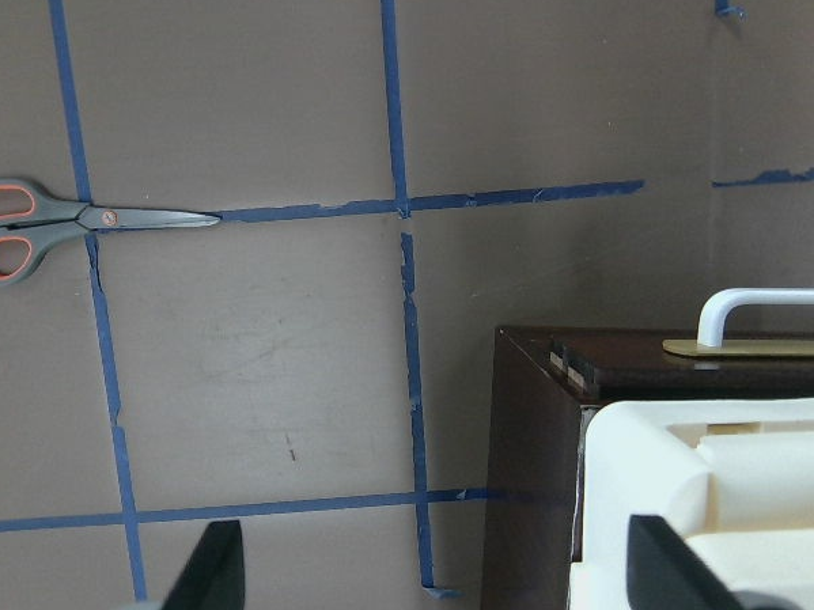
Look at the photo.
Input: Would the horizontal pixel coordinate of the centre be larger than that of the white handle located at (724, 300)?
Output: no
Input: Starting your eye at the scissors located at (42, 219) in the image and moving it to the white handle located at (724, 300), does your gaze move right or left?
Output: right
